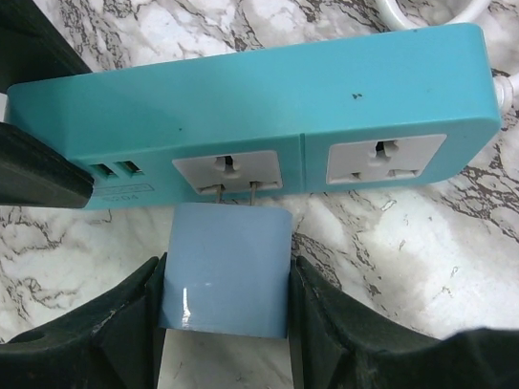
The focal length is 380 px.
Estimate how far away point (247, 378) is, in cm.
15.2
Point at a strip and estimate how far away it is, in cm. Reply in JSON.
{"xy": [251, 100], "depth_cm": 11.0}
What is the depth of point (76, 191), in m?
0.12
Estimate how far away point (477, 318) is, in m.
0.14
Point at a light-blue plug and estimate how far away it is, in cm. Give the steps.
Pixel: (225, 270)
Opposite edges: (222, 333), (231, 204)
Span in pixels = √((231 - 222)² + (333 - 204)²) = 129 px
True span ≈ 4.1 cm
Distance = focal length · true span / span in pixels = 380 · 4.1 / 129 = 12.1 cm
